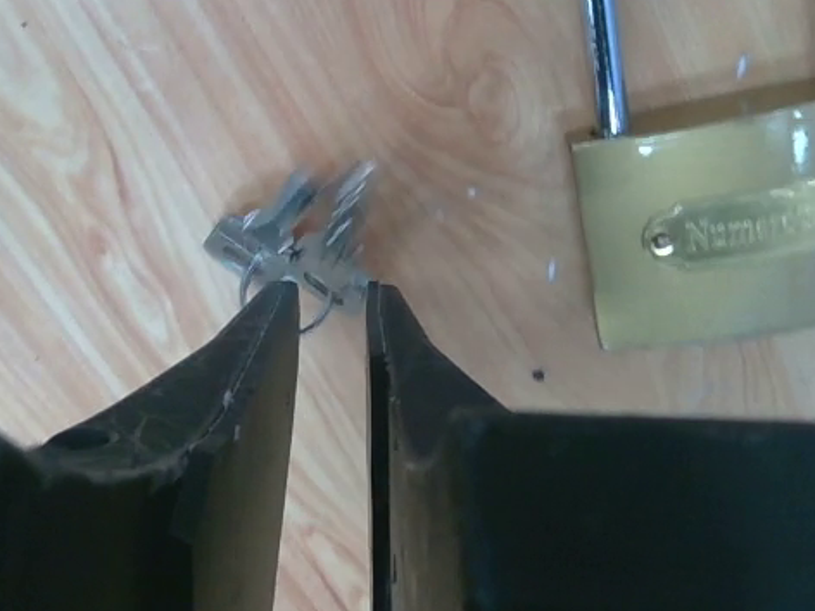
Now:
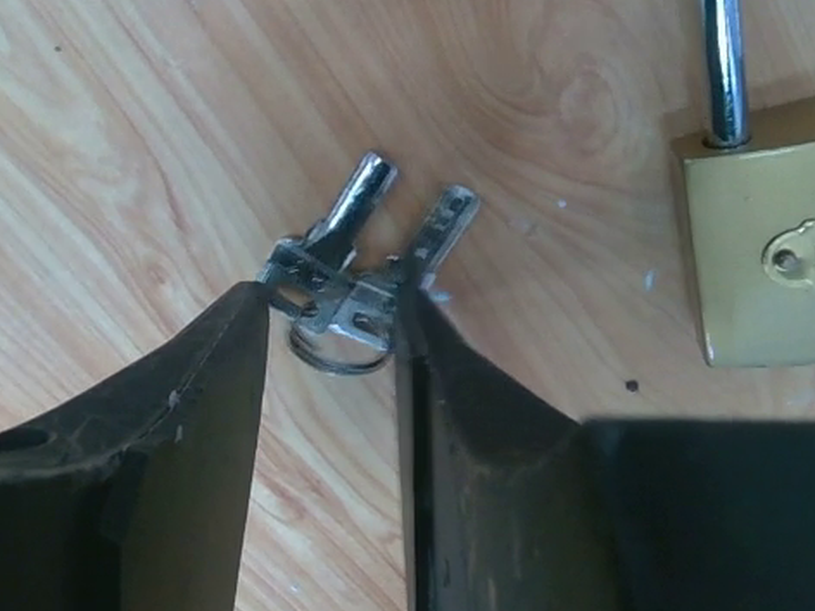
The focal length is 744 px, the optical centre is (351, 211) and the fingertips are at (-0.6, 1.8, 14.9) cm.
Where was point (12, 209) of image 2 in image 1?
out of view
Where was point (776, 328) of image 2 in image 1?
[656, 309]
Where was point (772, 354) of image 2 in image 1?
[654, 335]
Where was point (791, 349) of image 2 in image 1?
[671, 330]
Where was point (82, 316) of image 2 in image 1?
[26, 285]
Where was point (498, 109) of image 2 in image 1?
[414, 100]
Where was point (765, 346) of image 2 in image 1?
[648, 327]
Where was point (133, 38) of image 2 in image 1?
[93, 19]
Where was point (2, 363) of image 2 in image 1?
out of view
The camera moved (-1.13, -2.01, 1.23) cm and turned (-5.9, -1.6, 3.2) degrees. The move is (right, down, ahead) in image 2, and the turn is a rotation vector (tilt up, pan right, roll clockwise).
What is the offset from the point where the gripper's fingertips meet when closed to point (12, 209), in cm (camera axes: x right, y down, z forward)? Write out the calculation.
Match in image 1: out of view, so can't triangulate
Depth by eye ~ 15.3 cm
Right of the camera = (x - centre x) * depth / focal length = (12 - 351) * 15.3 / 744 = -7.0 cm
Down from the camera = (y - centre y) * depth / focal length = (209 - 211) * 15.3 / 744 = 0.0 cm
From the fingertips = (right, down, depth) - fingertips = (-7.0, 0.0, 15.3) - (-0.6, 1.8, 14.9) = (-6.4, -1.8, 0.4) cm
If I closed now, would that point be between the fingertips? no
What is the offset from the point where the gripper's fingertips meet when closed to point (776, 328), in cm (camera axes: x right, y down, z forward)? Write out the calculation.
Match in image 1: (656, 309)
Lens distortion: small
Corrected for the turn = (656, 309) rotated by (5.9, 1.6, -3.2) degrees = (681, 215)
Shift in y = 215 - 328 = -113 px
Pixels from centre = 215 - 211 = 4 px
Depth = (focal length * move down - pixels from centre * move ahead) / shift = (744 * (-2.01) - 4 * 1.23) / (-113) = (-1495.44 - 4.92) / (-113) = -1500.36 / (-113) = 13.3 cm
Right of the camera = (x - centre x) * depth / focal length = (776 - 351) * 13.3 / 744 = 7.6 cm
Down from the camera = (y - centre y) * depth / focal length = (328 - 211) * 13.3 / 744 = 2.1 cm
From the fingertips = (right, down, depth) - fingertips = (7.6, 2.1, 13.3) - (-0.6, 1.8, 14.9) = (8.2, 0.3, -1.6) cm
If I closed now, would that point be between the fingertips? no
